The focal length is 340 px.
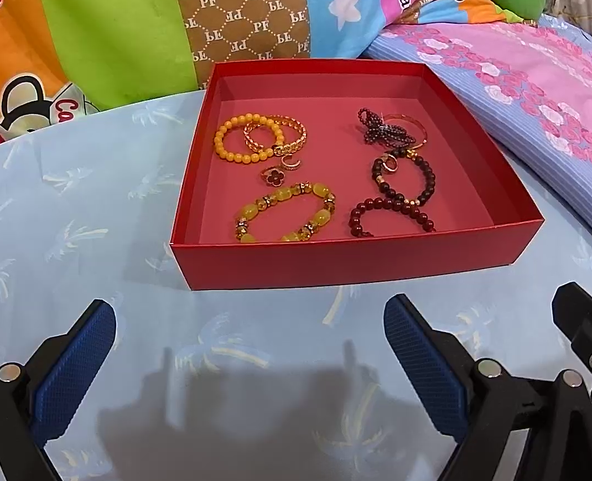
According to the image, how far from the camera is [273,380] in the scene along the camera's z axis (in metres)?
0.180

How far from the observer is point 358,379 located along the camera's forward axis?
181 mm

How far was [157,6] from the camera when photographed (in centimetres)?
26.7

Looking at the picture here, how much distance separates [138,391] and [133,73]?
313 millimetres

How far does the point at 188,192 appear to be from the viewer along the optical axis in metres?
0.213

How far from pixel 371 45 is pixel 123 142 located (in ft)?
1.125

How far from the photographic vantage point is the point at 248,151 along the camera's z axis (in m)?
0.297

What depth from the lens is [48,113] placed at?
292 millimetres

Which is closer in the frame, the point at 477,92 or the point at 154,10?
the point at 154,10

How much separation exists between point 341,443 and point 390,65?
35.4 cm

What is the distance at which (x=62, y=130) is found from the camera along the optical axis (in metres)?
0.289

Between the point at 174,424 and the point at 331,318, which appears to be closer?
the point at 174,424

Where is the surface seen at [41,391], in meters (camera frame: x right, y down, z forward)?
(-0.057, 0.038, 0.057)

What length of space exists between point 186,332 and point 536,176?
1.161 ft

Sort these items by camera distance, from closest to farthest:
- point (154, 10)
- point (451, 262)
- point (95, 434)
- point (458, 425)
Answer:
point (458, 425) < point (95, 434) < point (451, 262) < point (154, 10)

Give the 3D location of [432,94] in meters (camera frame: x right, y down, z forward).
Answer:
(0.156, -0.153, 0.329)

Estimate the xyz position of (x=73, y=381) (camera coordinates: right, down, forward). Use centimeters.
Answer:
(-5.8, 4.1, 7.3)

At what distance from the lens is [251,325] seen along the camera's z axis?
200 millimetres

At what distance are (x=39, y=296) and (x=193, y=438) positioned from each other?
156 millimetres

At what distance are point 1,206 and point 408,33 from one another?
575 mm

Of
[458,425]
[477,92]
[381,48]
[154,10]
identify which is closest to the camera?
[458,425]

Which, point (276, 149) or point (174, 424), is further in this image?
point (276, 149)

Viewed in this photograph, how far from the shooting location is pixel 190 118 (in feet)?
1.098
